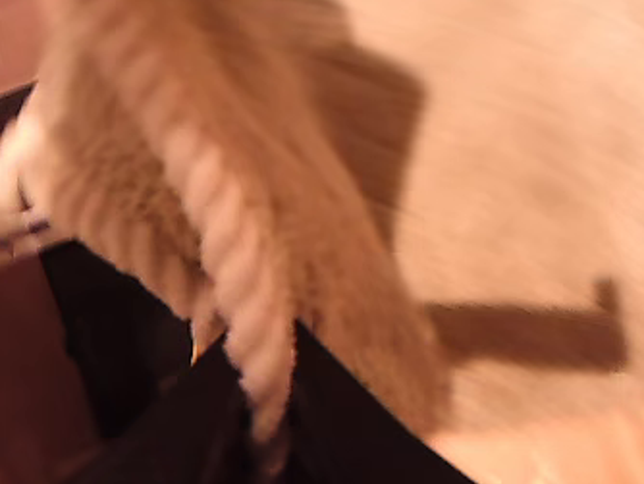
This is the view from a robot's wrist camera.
Query: How much distance separates the camera from the spot at (475,373), in inches? Roughly is fine. Leave out the unit.
Result: 9
Query: From the camera's point of view, is the spot at (89,336) or the spot at (573,342) farther away?
Result: spot at (89,336)
Query: From the camera's point of view, is the spot at (405,66) more than 6 in away? Yes or no?
Result: yes
Query: Camera distance of the spot at (120,440), in inches? Roughly is fine. Leave out the unit.
Result: 4
